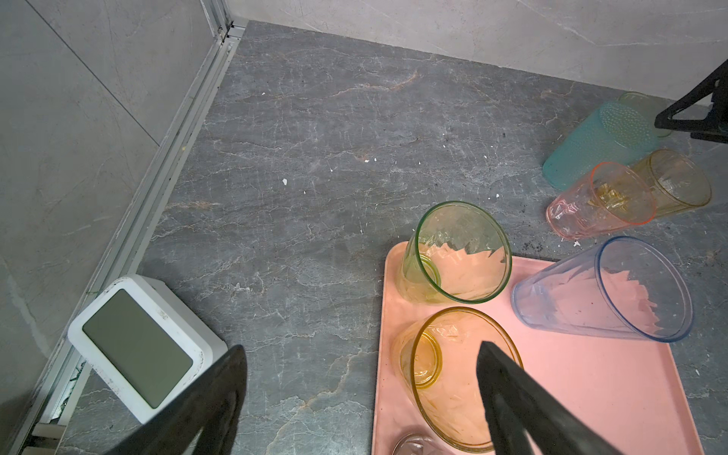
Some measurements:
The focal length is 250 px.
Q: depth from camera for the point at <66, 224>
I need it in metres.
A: Approximately 0.311 metres
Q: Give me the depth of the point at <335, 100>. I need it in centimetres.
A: Approximately 44.9 centimetres
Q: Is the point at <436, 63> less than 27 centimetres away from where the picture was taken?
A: No
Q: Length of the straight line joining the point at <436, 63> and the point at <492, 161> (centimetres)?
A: Approximately 22.5 centimetres
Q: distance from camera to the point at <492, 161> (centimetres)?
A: Approximately 43.3 centimetres
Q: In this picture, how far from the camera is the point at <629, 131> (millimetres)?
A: Approximately 333 millimetres
